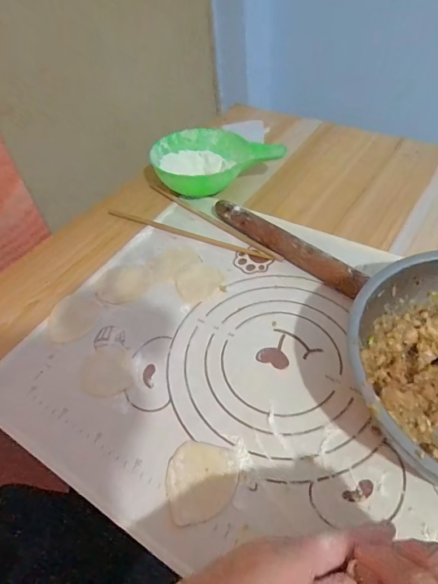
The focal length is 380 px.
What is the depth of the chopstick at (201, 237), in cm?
54.2
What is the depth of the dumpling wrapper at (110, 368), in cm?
40.3
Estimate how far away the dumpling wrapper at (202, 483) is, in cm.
32.1
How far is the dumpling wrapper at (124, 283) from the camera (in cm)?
48.3
